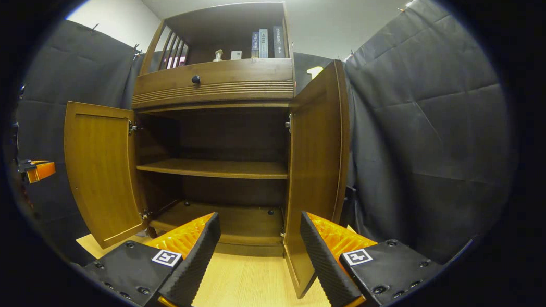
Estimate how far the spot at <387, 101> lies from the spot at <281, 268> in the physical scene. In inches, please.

41.8

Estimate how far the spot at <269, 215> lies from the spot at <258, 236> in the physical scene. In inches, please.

8.5

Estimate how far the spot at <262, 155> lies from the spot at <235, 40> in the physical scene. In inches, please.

30.0

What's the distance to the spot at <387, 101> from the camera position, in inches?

30.1

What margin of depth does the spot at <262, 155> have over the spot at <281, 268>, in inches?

13.5

